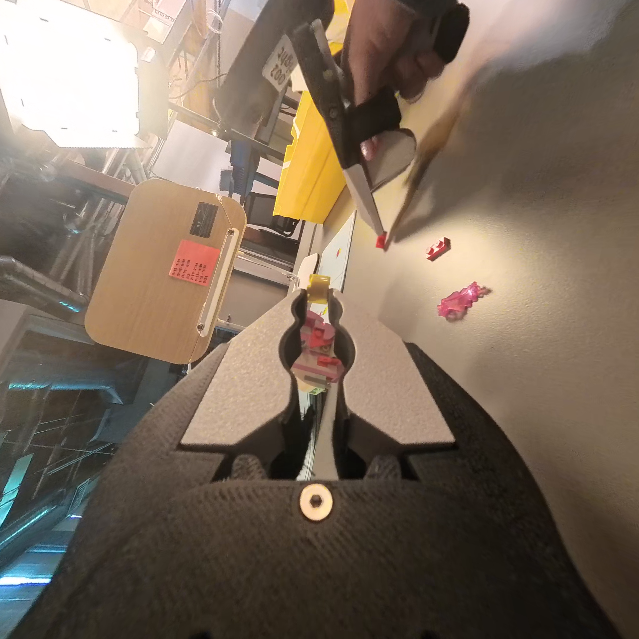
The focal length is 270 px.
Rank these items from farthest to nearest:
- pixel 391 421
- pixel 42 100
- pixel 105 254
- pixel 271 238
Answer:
pixel 105 254 > pixel 271 238 > pixel 42 100 > pixel 391 421

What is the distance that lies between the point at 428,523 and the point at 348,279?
0.289m

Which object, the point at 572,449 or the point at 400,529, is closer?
the point at 400,529

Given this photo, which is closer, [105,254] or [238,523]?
[238,523]

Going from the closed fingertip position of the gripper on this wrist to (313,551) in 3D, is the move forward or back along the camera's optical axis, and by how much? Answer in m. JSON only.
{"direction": "back", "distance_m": 0.108}

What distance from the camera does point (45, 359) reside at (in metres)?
3.299

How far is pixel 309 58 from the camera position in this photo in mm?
183

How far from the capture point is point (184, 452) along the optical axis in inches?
2.45

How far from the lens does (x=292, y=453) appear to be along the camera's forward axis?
27.9cm

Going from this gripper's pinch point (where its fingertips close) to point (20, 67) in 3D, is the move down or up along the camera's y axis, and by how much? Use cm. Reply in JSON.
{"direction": "up", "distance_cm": 48.9}

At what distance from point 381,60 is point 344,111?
39 millimetres

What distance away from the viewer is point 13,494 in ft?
10.687

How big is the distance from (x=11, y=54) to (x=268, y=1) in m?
0.707

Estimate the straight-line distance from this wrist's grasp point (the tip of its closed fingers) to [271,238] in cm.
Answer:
307.7

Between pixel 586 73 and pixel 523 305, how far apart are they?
0.107m

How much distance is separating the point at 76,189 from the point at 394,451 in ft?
13.158

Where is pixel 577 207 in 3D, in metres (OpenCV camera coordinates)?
(0.102, -0.044, 0.105)

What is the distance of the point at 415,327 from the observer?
0.587ft

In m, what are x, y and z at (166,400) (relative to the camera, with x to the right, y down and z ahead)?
(-0.042, 0.022, 0.074)

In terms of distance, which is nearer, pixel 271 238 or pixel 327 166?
pixel 327 166

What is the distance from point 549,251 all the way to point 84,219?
12.378 feet

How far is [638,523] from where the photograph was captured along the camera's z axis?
7.0cm

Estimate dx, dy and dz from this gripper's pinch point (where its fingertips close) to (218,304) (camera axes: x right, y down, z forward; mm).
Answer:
(-192, -14, 359)

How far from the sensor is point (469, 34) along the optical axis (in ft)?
0.723

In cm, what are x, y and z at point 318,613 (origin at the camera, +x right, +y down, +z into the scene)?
(0.0, 4.2, 3.8)

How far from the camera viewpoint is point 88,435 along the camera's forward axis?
4.788 m

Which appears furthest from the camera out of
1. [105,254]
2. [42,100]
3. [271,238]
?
[105,254]
